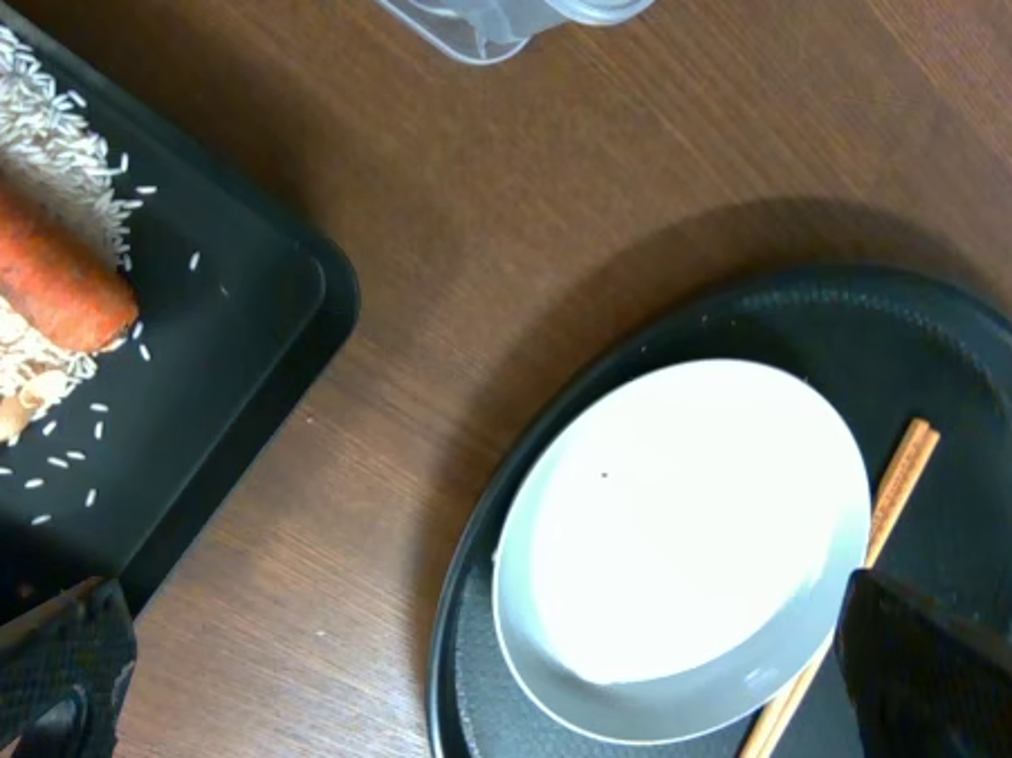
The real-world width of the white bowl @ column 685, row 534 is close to 19.0 cm.
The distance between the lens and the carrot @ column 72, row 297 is 22.8 cm.
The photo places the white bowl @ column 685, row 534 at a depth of 34.3 cm.
